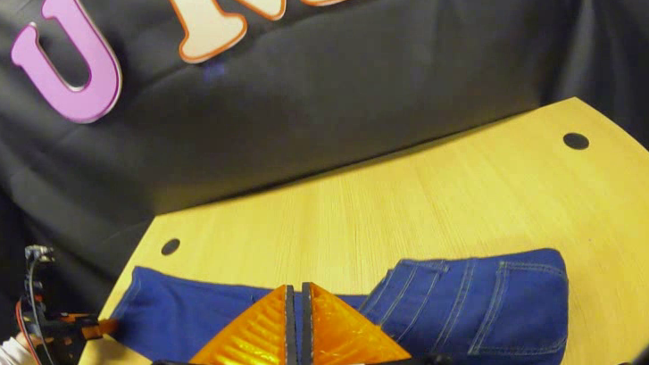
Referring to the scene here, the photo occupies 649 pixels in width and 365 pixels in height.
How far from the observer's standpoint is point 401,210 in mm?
448

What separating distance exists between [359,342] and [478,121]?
0.551 m

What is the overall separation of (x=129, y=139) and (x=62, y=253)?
0.540 metres

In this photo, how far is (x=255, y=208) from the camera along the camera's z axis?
1.928 feet

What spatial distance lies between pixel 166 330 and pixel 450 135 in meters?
0.676

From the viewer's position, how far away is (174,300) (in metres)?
0.433

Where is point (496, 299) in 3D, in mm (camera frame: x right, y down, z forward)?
(179, 137, 232)

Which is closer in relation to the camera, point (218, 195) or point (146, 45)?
point (146, 45)

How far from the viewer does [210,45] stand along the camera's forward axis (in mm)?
391

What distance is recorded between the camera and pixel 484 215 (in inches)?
14.67

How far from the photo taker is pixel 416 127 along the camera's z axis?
1.691ft

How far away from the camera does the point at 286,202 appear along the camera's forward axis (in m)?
0.571

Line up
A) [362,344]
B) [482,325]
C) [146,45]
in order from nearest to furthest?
[362,344] → [482,325] → [146,45]

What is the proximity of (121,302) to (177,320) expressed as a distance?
0.198 m

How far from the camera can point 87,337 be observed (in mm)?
299

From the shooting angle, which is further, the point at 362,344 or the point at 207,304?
the point at 207,304

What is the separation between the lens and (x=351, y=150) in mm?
550

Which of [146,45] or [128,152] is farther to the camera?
[128,152]

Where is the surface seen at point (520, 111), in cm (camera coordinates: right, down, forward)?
(42.5, -16.1, 49.6)

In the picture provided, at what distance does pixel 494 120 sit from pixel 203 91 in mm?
567

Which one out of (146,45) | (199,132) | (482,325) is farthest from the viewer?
(199,132)

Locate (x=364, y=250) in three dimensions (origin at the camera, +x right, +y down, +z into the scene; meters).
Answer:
(0.061, 0.114, 0.414)

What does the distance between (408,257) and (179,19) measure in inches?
21.30
